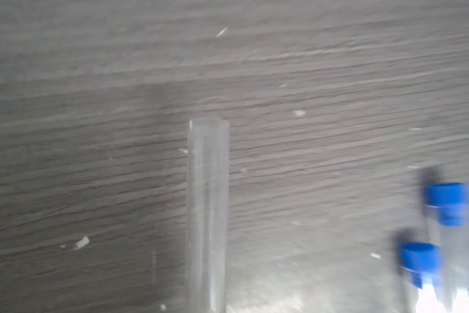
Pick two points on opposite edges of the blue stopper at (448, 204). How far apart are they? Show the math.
True size ~ 2.2 cm
Opposite edges: (446, 183), (450, 226)
Size in the image = sqrt((450 - 446)**2 + (226 - 183)**2) = 43 px
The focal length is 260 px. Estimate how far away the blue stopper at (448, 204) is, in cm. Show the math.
Distance = focal length * true size / size in the image = 260 * 2.2 / 43 = 13.3 cm
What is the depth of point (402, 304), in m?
0.143
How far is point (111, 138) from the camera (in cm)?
11.9
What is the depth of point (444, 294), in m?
0.146
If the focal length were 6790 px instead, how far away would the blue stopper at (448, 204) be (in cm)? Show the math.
Distance = focal length * true size / size in the image = 6790 * 2.2 / 43 = 347.4 cm
